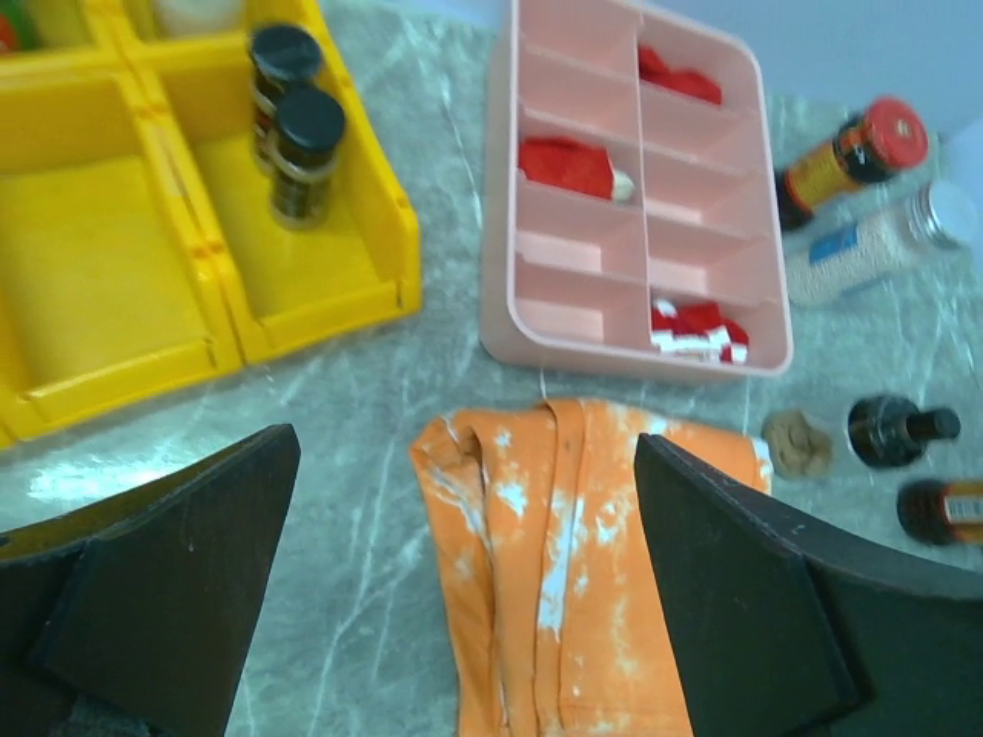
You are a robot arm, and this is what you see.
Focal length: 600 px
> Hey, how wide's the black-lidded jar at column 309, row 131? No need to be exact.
4 centimetres.
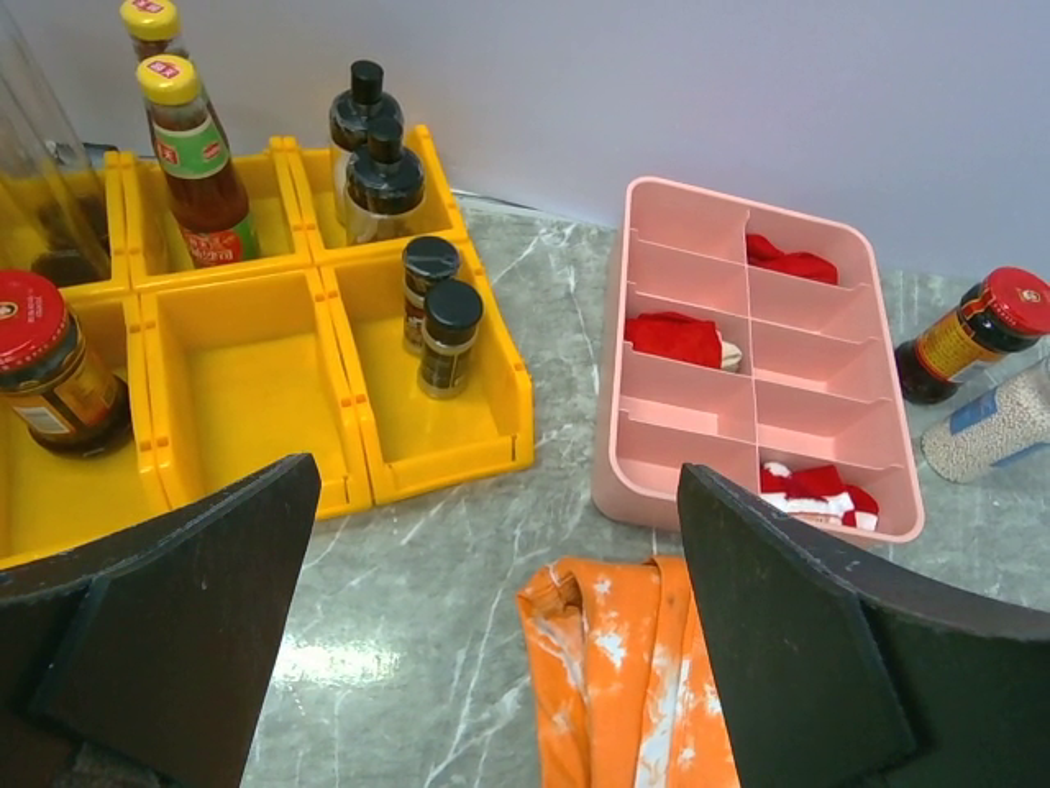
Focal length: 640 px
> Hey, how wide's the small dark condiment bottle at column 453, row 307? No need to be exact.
4 centimetres.
